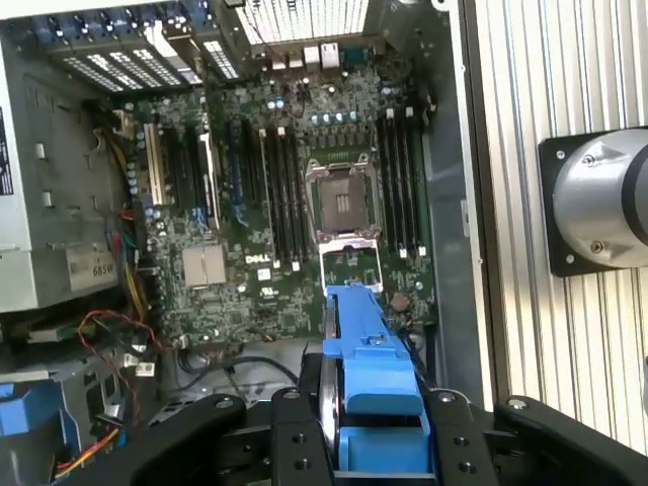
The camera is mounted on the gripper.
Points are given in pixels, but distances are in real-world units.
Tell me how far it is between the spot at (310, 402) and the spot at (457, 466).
0.039 metres.
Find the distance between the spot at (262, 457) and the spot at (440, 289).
0.357 metres.
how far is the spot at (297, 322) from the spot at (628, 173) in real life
0.356 metres.
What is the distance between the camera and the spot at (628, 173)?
0.367 metres.
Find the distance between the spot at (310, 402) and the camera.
0.105 metres.
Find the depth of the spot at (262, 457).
0.102 metres.
